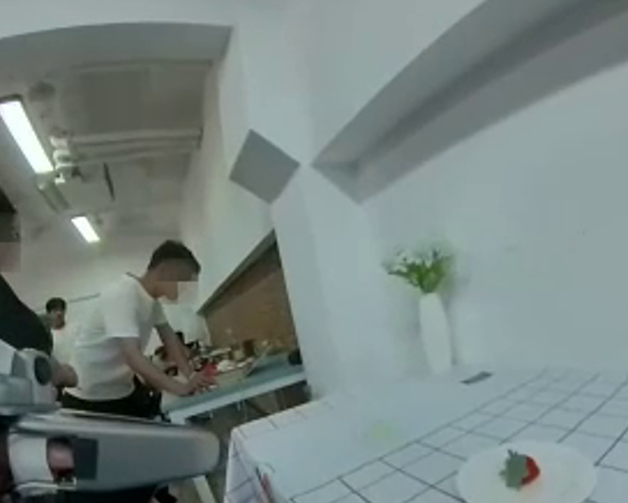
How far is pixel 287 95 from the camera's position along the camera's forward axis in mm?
1245

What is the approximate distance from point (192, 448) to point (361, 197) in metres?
1.12

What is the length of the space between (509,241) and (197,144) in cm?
310.7

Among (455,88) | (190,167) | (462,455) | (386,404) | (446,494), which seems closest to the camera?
(446,494)

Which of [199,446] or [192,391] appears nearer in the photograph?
[199,446]

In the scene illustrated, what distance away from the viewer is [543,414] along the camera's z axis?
1.346ft

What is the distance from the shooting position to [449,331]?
2.715 feet

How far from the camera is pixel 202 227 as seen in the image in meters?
3.67

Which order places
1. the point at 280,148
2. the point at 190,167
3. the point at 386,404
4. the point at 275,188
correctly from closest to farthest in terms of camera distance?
the point at 386,404, the point at 280,148, the point at 275,188, the point at 190,167

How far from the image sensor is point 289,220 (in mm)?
1361

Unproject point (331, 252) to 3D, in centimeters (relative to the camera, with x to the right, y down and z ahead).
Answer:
(5.6, 0.3, 117.6)

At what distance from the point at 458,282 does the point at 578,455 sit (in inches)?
23.86

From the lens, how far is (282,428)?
658mm

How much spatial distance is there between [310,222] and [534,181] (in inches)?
27.94

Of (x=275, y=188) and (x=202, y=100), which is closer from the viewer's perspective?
(x=275, y=188)

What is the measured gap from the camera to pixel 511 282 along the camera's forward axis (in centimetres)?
70.0

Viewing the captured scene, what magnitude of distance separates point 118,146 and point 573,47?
10.775 ft

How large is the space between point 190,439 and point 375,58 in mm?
909

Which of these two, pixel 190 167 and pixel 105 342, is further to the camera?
pixel 190 167

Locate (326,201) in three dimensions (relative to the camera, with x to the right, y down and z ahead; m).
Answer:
(0.041, -0.168, 1.213)

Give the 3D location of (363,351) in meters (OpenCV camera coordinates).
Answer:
(0.162, 0.334, 1.132)

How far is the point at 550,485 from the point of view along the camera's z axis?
23.7cm

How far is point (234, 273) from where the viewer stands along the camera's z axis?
2757mm
